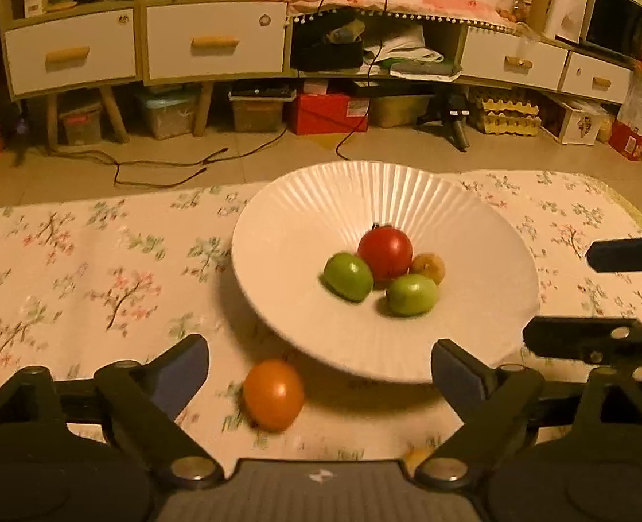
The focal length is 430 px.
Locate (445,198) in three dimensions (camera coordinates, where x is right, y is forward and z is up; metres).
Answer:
(0.103, 0.343, 0.051)

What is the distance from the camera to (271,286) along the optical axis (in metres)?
0.258

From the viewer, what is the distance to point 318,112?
3.882 ft

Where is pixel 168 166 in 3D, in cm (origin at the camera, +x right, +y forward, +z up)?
(-39.2, 103.5, 24.2)

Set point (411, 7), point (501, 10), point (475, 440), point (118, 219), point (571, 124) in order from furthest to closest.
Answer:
point (571, 124), point (501, 10), point (411, 7), point (118, 219), point (475, 440)

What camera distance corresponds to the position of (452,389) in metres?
0.121

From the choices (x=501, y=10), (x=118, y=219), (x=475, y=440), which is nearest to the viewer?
(x=475, y=440)

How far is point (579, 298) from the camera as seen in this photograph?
31.0 cm

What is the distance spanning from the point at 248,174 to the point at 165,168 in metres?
0.218

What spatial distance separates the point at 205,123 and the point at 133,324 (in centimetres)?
100.7

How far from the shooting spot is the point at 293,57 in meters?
1.052

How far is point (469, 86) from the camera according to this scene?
1276 millimetres

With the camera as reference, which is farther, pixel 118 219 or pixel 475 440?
pixel 118 219

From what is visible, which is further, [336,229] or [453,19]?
[453,19]

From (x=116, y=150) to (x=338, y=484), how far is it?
1209 mm

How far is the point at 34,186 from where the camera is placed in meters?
0.916

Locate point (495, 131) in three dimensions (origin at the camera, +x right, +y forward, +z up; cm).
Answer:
(61.9, 137.6, 45.5)

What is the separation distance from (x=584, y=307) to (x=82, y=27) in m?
1.139

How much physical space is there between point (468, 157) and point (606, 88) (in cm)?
81.7

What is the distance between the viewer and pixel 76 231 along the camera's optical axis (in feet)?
1.032

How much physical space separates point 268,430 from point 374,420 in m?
0.060

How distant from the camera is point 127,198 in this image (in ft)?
1.141

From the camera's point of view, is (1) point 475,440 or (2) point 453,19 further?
(2) point 453,19
